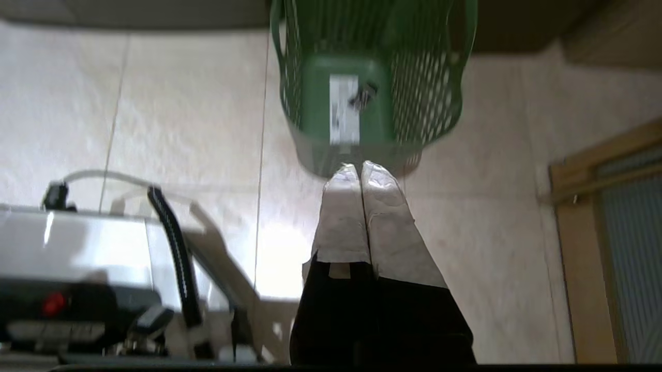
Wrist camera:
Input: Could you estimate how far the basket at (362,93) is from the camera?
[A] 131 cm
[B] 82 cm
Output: [B] 82 cm
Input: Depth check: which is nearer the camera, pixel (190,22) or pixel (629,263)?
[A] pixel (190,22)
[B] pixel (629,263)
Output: [B] pixel (629,263)
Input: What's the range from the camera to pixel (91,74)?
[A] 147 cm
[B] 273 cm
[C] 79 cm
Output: [C] 79 cm
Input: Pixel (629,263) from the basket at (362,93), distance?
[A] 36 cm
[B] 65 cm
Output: [B] 65 cm
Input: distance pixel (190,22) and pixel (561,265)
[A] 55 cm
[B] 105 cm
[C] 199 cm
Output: [B] 105 cm
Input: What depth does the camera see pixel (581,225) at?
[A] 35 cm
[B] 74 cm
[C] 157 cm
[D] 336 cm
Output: [B] 74 cm
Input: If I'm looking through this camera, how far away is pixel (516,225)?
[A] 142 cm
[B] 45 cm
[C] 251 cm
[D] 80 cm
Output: [D] 80 cm
